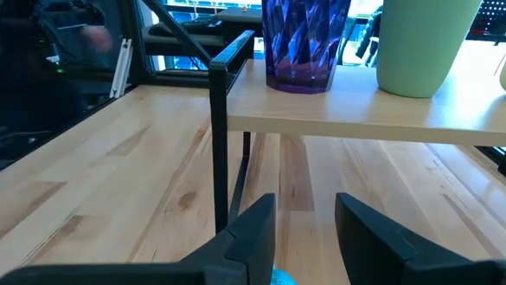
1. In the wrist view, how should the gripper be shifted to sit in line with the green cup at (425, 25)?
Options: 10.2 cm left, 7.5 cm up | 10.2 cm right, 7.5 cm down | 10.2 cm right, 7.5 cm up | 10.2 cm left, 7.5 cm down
10.2 cm right, 7.5 cm up
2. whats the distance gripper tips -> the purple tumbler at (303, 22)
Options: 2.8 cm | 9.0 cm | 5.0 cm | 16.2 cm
16.2 cm
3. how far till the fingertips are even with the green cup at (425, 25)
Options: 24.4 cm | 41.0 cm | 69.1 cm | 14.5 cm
14.5 cm
